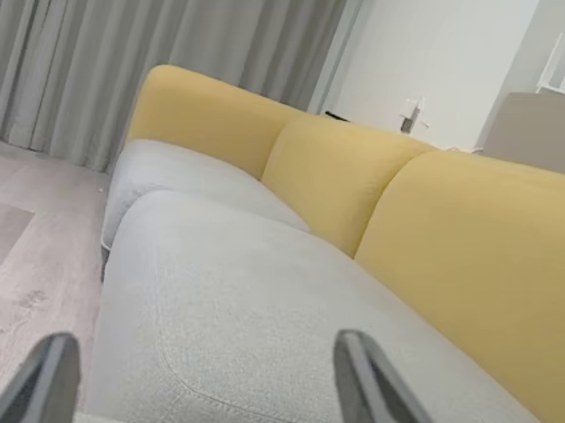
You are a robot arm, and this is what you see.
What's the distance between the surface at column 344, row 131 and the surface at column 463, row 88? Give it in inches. 15.2 in
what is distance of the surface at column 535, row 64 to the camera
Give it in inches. 78.6 in
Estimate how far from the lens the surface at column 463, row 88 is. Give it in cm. 219.7 cm
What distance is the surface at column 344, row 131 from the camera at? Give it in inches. 87.0 in
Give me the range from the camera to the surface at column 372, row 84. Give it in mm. 2976 mm
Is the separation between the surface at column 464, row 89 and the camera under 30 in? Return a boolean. False
